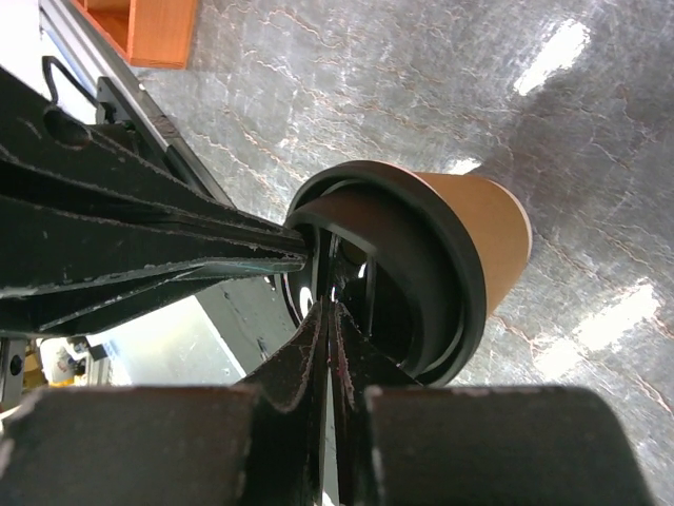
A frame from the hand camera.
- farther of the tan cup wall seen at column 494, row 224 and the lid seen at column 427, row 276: the tan cup wall
